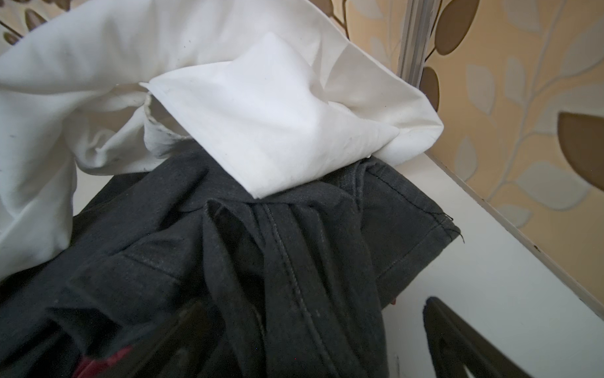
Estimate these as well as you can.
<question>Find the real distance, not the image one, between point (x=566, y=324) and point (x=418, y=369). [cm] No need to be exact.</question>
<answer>Approximately 13 centimetres</answer>
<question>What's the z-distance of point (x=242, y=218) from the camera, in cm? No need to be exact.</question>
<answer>Approximately 13 centimetres</answer>
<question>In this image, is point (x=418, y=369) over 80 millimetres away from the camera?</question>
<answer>Yes</answer>
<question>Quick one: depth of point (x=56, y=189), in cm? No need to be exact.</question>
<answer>Approximately 15 centimetres</answer>
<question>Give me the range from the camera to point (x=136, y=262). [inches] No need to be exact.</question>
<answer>Approximately 5 inches</answer>
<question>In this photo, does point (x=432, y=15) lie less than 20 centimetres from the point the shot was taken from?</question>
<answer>No</answer>
